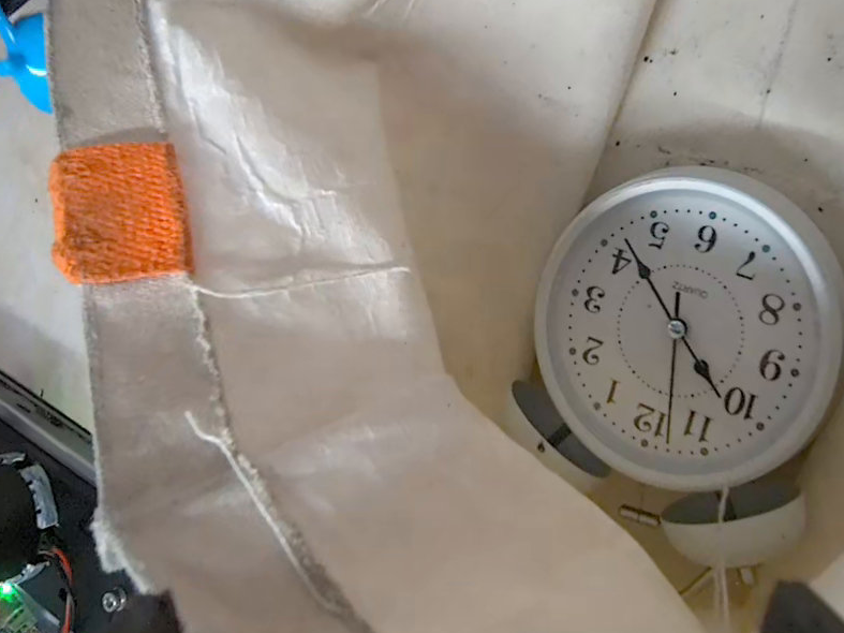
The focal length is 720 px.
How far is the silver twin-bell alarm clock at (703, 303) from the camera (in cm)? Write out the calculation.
Actual size ~ 10.5 cm
Edge pixels: (619, 472), (762, 187)
Apparent size = sqrt((762 - 619)**2 + (472 - 187)**2) = 319 px
Depth = focal length * actual size / apparent size = 720 * 10.5 / 319 = 23.7 cm
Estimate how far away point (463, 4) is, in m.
0.28
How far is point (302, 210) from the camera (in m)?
0.20
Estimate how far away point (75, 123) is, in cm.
19.8
